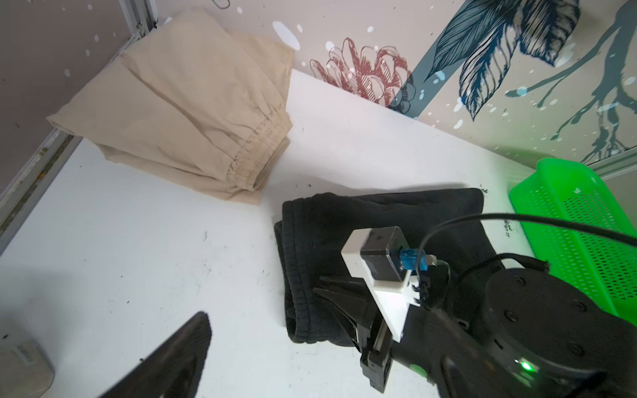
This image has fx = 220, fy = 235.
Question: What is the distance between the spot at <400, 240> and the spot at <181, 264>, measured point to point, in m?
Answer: 0.27 m

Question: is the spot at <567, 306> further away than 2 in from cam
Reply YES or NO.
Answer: YES

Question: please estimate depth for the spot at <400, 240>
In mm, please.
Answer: 187 mm

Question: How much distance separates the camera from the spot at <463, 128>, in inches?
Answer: 24 in

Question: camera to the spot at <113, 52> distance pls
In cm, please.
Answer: 41 cm

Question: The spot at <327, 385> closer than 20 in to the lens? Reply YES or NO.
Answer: YES

